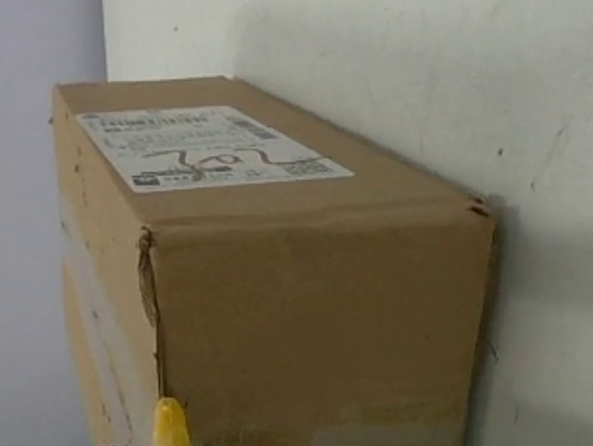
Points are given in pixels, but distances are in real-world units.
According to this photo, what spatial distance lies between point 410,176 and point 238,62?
0.217m

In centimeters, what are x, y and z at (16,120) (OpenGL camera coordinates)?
(-33.4, 12.3, -87.0)

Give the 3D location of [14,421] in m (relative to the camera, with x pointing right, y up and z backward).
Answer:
(-0.337, -0.240, -0.874)

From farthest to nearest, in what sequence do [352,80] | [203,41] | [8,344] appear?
1. [8,344]
2. [203,41]
3. [352,80]

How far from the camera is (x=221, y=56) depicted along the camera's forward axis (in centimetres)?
47.6

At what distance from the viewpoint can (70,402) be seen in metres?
0.901

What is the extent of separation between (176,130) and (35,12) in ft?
2.199

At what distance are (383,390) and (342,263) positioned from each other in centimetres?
4.4

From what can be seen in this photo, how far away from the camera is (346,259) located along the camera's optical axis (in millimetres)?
213

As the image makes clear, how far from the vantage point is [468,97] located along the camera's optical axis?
0.809 feet

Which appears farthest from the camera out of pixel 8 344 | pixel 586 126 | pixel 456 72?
pixel 8 344

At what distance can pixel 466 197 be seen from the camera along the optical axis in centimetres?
23.3

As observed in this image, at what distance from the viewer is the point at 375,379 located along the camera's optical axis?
0.229 meters

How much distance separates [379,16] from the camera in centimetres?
29.4

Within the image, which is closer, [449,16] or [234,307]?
[234,307]

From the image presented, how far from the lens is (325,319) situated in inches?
8.50

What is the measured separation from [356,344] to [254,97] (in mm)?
186

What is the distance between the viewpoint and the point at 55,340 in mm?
892

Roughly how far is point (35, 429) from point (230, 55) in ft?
2.022

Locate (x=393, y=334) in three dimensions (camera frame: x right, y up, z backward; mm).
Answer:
(27, -32, -226)

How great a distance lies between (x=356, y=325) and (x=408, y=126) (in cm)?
9.0

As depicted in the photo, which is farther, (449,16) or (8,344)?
(8,344)

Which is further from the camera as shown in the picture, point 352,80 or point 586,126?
point 352,80
